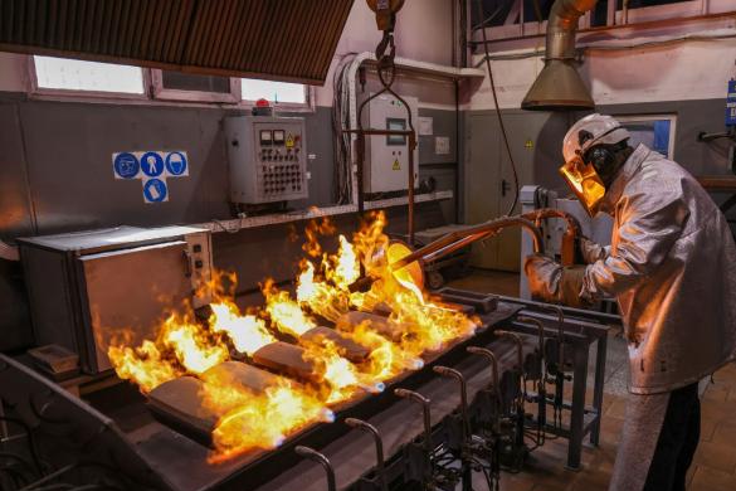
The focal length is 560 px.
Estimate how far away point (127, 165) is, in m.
3.840
